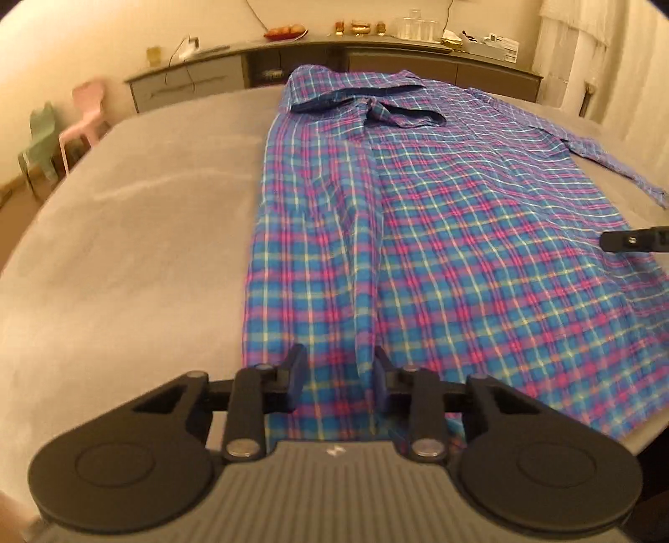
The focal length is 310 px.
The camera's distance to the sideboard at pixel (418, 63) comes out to 47.9 inches.
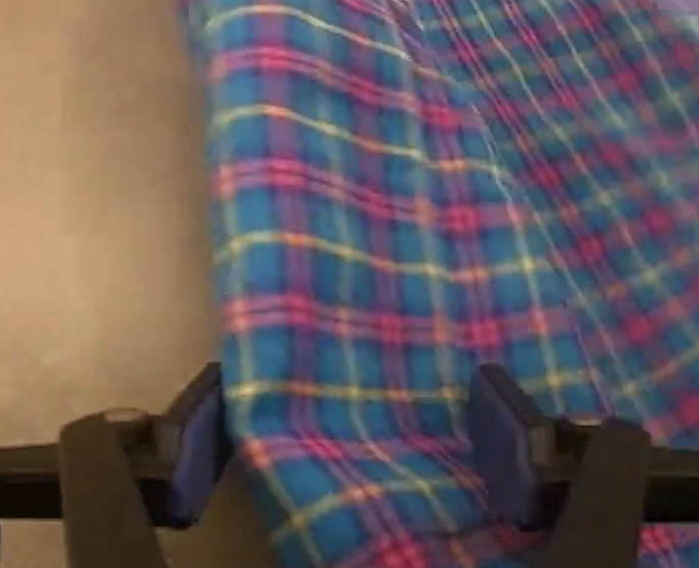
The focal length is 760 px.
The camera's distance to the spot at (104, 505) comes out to 3.1 inches.
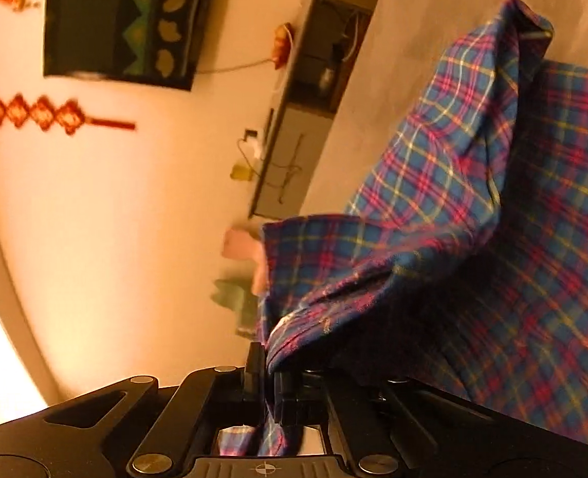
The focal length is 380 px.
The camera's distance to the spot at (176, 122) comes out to 79.1 inches.
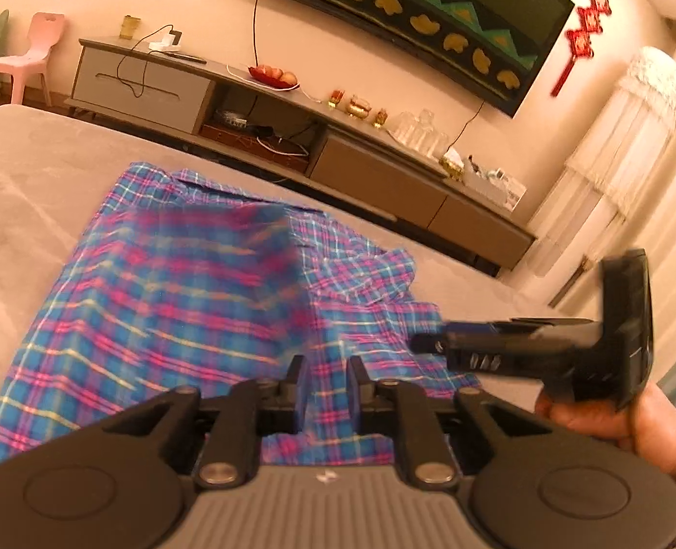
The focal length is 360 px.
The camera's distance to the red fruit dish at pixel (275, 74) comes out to 54.0 inches.
